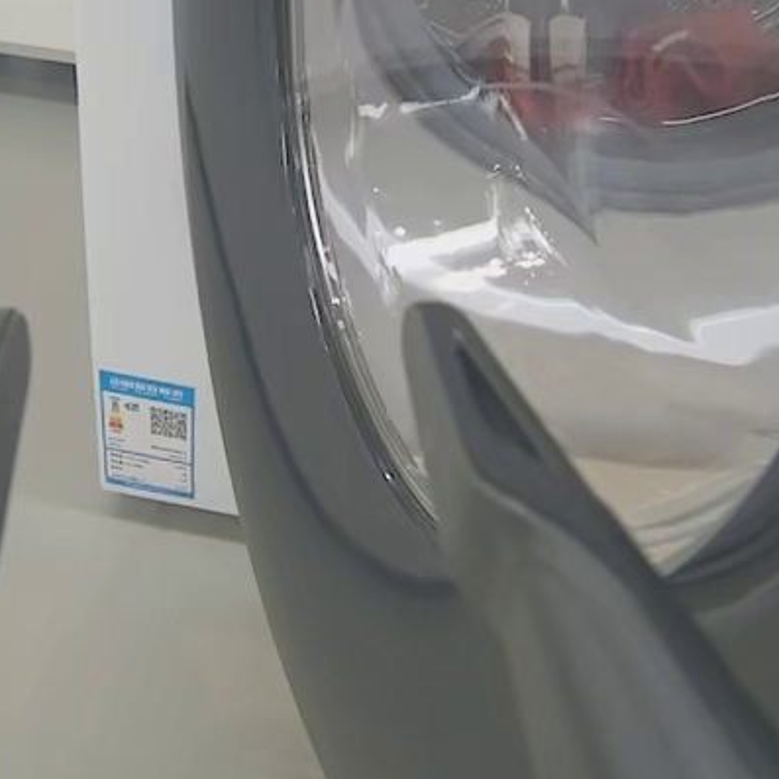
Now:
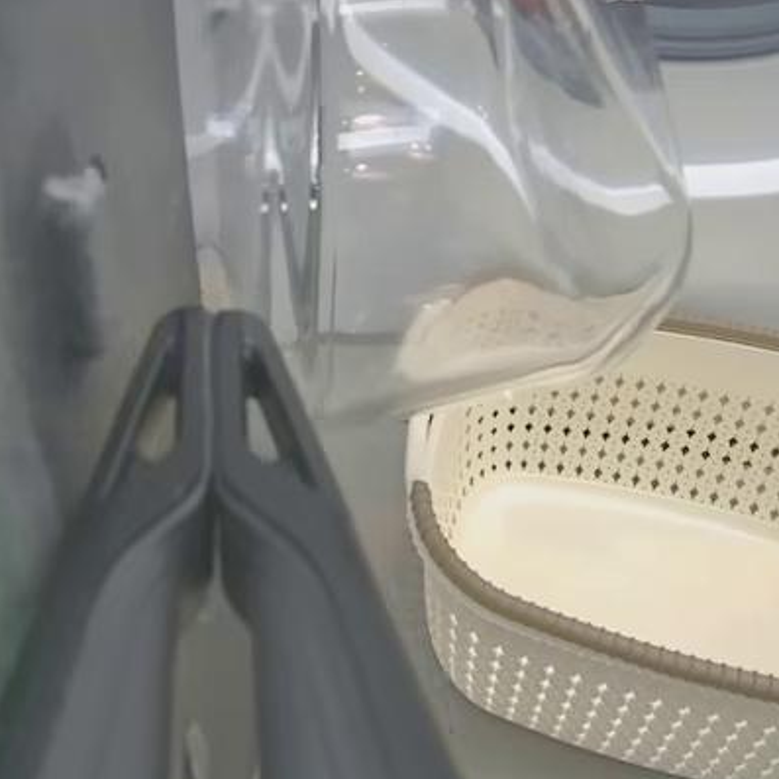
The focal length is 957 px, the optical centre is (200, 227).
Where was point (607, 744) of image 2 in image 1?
out of view
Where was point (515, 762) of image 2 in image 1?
out of view
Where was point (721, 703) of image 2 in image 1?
out of view
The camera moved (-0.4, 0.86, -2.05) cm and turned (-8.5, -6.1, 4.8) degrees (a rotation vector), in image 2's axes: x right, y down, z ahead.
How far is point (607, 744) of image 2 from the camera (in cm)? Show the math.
Match in image 1: out of view, so can't triangulate
Depth by eye ≈ 48.3 cm
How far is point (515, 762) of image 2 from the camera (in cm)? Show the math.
Match in image 1: out of view, so can't triangulate
Depth by eye ≈ 51.1 cm
